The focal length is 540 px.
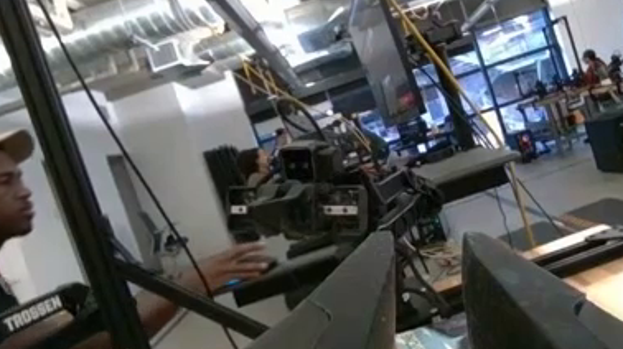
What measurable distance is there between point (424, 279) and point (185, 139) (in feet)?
16.783

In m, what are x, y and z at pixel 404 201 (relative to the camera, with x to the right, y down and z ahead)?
(0.156, 0.045, 0.877)

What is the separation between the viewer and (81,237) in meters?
0.762

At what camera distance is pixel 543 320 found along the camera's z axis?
0.067 m

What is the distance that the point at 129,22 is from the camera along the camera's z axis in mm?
4687

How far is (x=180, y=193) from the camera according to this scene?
5.663m

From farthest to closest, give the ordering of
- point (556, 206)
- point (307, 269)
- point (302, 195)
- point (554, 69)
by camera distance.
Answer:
point (554, 69)
point (556, 206)
point (307, 269)
point (302, 195)

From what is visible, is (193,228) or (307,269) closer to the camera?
(307,269)

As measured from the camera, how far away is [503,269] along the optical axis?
0.084 meters

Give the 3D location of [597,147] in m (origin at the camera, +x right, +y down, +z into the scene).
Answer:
(2.691, -0.253, 4.708)

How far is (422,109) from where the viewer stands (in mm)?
1198

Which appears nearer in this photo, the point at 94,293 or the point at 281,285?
the point at 94,293

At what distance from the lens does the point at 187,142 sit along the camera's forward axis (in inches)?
224.90

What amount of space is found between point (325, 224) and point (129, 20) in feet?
14.861

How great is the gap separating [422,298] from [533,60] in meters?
5.372

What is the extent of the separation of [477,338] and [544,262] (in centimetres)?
77.7

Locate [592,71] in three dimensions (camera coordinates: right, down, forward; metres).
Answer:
(2.889, -1.060, 5.131)

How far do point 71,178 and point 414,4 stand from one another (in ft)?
17.768

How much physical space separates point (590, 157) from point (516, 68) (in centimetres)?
123.6

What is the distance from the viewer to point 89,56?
4932 mm

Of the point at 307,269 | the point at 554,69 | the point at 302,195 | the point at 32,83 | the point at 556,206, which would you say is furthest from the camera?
the point at 554,69

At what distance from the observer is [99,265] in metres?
0.769
